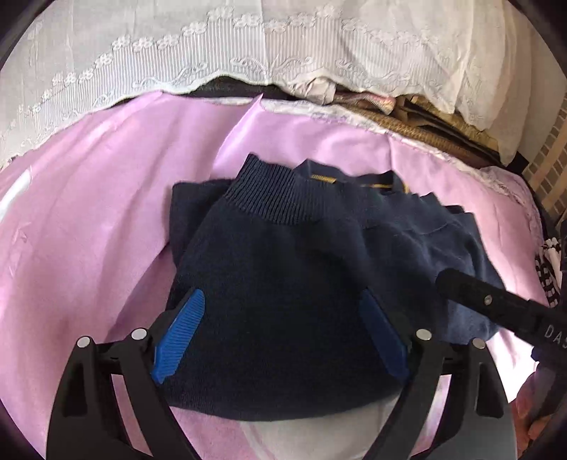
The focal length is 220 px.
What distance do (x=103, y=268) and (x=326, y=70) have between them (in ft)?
1.653

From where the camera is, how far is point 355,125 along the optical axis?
318 millimetres

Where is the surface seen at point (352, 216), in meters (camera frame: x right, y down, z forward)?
(0.062, -0.014, 0.182)

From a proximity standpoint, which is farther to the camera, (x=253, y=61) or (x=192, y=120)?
(x=253, y=61)

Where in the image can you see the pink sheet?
(88, 229)

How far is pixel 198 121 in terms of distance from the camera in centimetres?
28.9

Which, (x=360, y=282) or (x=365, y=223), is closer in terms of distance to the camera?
(x=360, y=282)

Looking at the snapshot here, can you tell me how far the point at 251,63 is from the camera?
1.177 ft

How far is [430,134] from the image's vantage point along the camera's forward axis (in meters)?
0.423

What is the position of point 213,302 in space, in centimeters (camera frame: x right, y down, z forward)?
(-4.1, 4.2, 12.2)

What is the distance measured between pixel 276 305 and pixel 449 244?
201 mm

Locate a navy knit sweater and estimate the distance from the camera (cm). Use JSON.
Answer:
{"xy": [301, 283], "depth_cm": 13.6}

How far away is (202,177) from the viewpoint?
21.6 cm

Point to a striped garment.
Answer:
(548,269)

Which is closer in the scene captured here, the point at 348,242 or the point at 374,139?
the point at 348,242

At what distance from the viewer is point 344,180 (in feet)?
0.806

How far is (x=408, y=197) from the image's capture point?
22.1 cm

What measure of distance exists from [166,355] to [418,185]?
330 millimetres

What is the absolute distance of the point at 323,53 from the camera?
33.2 centimetres

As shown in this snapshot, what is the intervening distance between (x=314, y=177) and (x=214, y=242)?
12.9 centimetres
